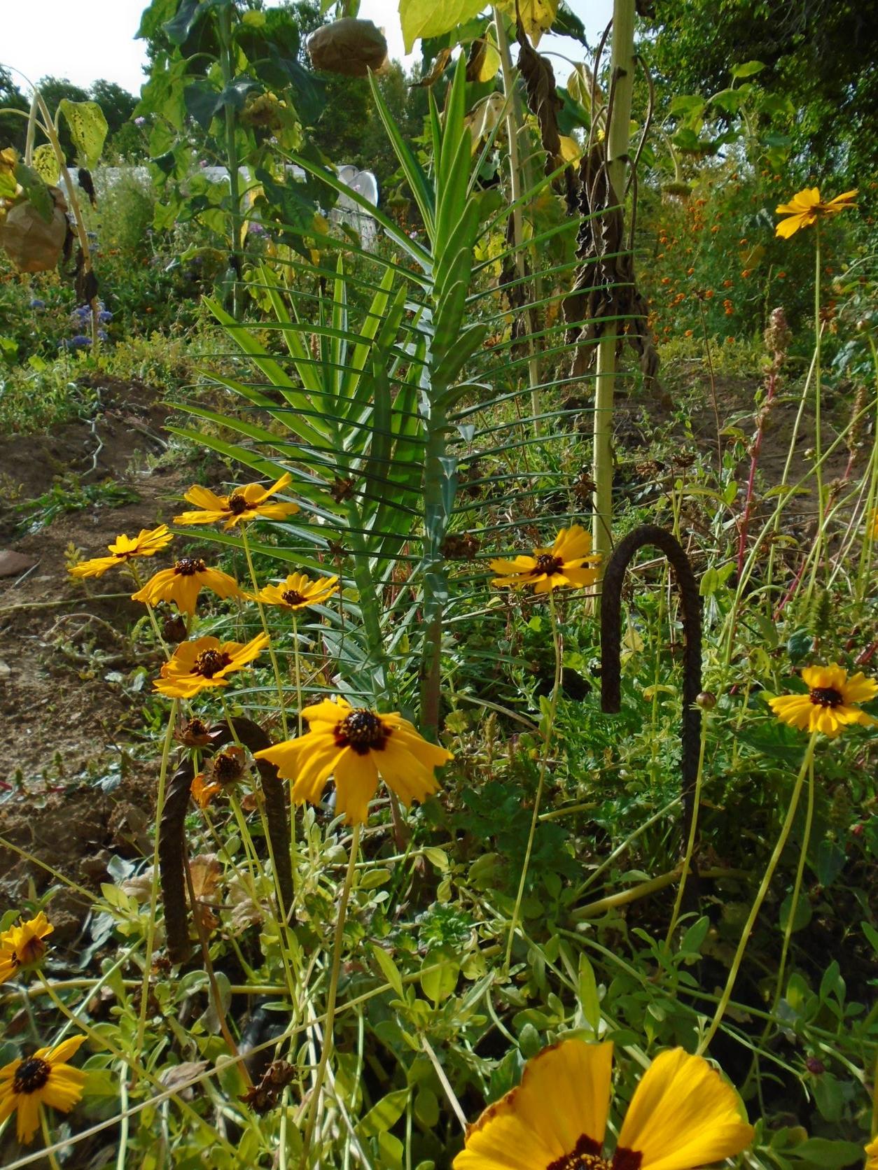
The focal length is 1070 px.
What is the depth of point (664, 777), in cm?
64.0
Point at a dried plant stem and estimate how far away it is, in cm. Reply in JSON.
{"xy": [156, 881], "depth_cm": 50.2}
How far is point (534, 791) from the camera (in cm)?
66.2
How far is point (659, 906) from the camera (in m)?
0.639
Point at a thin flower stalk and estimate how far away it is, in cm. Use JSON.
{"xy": [543, 769], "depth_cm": 54.6}
